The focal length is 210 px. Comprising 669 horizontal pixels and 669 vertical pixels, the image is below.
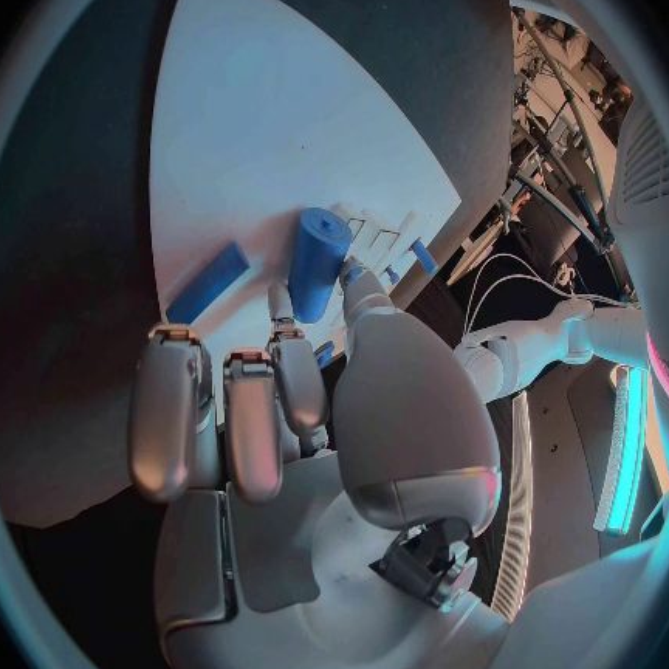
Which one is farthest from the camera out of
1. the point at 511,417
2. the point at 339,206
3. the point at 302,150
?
the point at 511,417

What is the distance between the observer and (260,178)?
0.083 m

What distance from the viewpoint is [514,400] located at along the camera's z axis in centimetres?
211.5

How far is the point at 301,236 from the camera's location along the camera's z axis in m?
0.106

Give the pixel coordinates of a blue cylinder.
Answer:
(318, 265)

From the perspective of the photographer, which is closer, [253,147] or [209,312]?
[253,147]

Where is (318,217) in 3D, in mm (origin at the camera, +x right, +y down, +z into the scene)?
(-9, -52, 109)

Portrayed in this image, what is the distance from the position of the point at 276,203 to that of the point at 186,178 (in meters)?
0.048

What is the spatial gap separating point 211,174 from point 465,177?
316mm

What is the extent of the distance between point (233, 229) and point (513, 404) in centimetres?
322.9

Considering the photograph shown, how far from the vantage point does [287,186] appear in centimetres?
9.6

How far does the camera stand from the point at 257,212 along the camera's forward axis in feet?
0.315

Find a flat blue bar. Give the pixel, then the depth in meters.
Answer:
(206, 284), 0.097 meters

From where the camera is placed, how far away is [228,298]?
126 mm

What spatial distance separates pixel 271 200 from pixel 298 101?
42mm

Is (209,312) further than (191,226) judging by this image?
Yes

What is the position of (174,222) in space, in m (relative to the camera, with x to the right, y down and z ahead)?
(-0.068, -0.038, 0.068)

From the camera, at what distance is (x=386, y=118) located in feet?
0.321

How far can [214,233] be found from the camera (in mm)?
87
